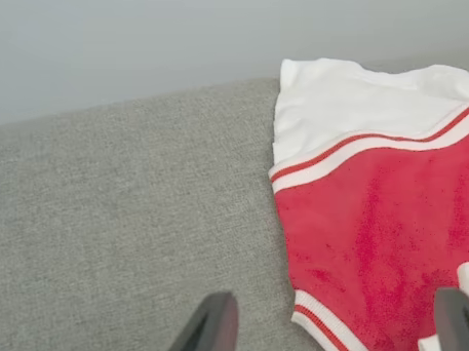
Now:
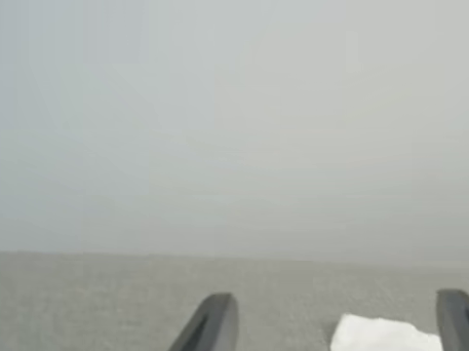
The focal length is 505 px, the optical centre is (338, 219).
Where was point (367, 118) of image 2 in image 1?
out of view
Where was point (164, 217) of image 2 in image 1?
[96, 78]
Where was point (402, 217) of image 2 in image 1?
[359, 18]
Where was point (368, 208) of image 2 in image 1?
[319, 16]
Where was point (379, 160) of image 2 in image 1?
out of view
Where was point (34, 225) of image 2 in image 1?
out of view
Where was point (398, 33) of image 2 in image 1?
out of view
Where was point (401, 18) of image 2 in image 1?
out of view
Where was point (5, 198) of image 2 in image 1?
out of view
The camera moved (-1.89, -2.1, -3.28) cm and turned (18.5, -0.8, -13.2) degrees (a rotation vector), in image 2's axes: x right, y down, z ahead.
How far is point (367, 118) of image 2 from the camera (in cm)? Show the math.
In image 1: out of view, so can't triangulate
Depth by eye ≈ 51.3 cm
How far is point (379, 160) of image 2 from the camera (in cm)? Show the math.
In image 1: out of view, so can't triangulate
Depth by eye ≈ 54.8 cm
